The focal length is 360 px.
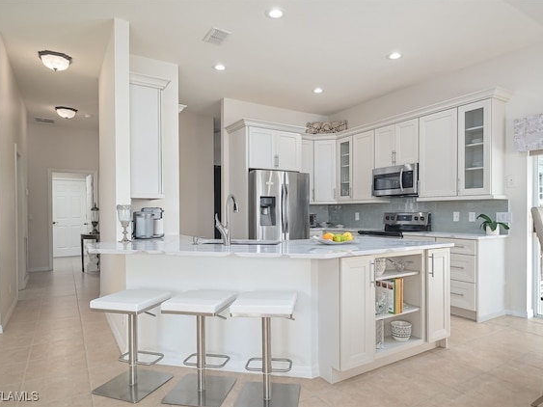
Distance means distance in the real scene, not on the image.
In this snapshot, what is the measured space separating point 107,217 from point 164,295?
1620 mm

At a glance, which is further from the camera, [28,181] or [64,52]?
[28,181]

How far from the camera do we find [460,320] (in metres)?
3.68

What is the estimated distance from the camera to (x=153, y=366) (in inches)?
102

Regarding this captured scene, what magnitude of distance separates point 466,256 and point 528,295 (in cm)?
79

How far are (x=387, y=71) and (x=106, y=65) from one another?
3181 mm

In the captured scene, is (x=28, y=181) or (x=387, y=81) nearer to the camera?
(x=387, y=81)

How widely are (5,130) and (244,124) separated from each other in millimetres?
2701

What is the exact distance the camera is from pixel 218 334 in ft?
8.35

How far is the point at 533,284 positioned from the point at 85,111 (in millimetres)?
6867

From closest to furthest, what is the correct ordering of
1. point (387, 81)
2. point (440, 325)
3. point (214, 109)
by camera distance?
point (440, 325) → point (387, 81) → point (214, 109)

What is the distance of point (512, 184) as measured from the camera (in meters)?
3.78

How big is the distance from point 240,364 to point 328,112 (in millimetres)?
4755

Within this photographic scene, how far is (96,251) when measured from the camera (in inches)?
92.8

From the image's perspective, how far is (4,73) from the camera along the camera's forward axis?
375 cm

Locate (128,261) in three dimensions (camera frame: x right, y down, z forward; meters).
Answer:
(-1.04, 0.43, 2.63)

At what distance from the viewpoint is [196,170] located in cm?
617

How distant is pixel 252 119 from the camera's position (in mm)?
5440

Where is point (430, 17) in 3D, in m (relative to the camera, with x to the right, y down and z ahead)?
(1.39, -1.62, 3.07)

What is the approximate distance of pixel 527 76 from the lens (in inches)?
145

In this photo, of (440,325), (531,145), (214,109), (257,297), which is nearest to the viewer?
(257,297)

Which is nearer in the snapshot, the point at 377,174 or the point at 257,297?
the point at 257,297

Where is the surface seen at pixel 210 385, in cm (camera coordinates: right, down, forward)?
(-39, 116, 229)
